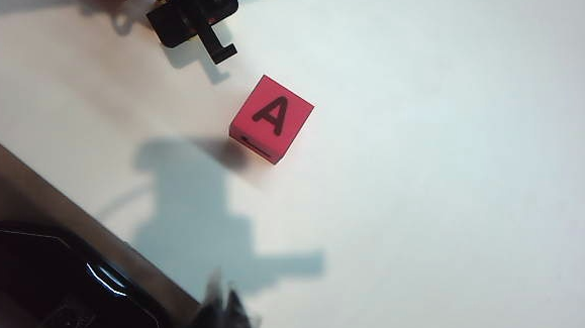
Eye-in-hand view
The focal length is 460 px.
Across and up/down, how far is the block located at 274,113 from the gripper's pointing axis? right by 0.9 cm; down by 10.8 cm
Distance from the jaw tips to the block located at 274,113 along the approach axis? roughly 26.0 cm
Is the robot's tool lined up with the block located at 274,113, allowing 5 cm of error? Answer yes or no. no
